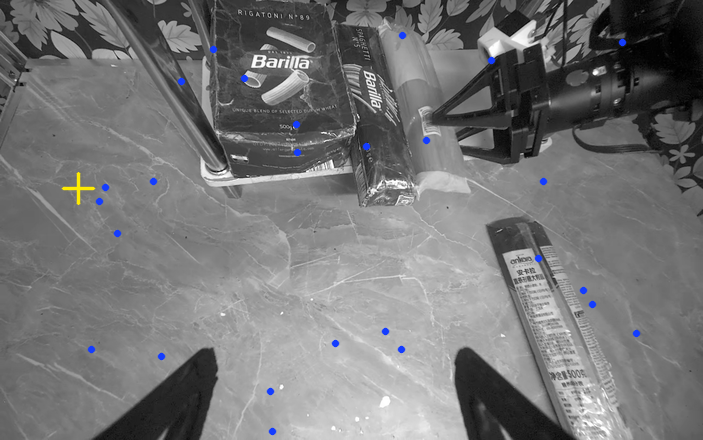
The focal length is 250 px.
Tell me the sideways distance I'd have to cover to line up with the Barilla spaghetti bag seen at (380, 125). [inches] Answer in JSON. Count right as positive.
{"right_in": 2}
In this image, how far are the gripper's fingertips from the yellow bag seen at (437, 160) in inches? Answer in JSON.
{"result_in": 10}
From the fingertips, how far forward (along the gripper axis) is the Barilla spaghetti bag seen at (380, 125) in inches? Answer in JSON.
{"result_in": 9}
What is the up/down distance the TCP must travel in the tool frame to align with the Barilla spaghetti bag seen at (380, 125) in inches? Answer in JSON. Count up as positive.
{"up_in": 2}
